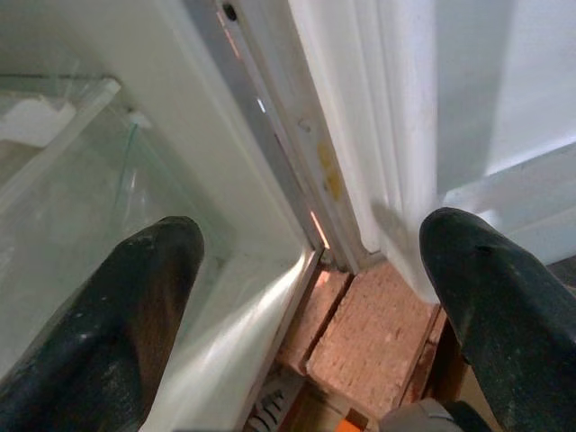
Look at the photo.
depth difference (the surface at column 96, row 220 farther than the surface at column 443, row 213): 19 centimetres
farther from lens, the surface at column 115, row 233 or the surface at column 264, row 243: The surface at column 264, row 243
camera depth of the bricks at column 361, row 332: 37 centimetres
distance the bricks at column 361, row 332 to the surface at column 242, row 352: 12 centimetres
